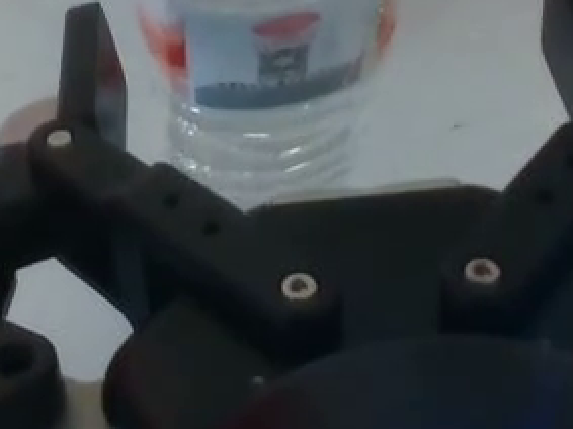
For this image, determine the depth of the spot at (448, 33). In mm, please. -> about 398mm
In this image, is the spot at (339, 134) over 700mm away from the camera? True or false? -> false
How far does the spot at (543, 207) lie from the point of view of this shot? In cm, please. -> about 14.4cm
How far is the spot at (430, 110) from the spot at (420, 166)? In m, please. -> about 0.053m
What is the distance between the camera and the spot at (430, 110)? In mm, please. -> about 453mm
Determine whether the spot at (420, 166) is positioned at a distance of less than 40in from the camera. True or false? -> true
